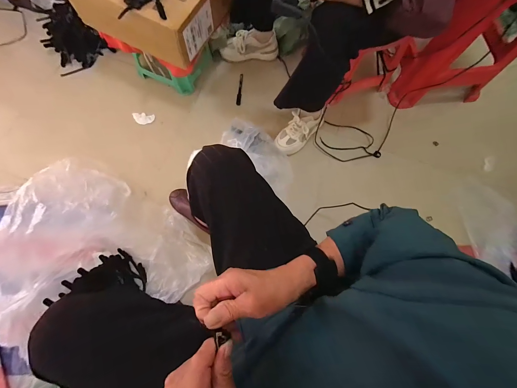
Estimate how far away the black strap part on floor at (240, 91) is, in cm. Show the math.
Opposite edges: (241, 73), (238, 105)
Physical size ≈ 13.7 cm
Size in the image = √((241 - 238)² + (105 - 73)²) = 32 px
Focal length ≈ 240 px
Distance from the camera = focal length × physical size / size in the image = 240 × 13.7 / 32 = 102.8 cm
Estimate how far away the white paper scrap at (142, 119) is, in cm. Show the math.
Opposite edges: (132, 117), (155, 117)
Physical size ≈ 9.0 cm
Size in the image = 155 - 132 = 23 px
Distance from the camera = focal length × physical size / size in the image = 240 × 9.0 / 23 = 93.9 cm
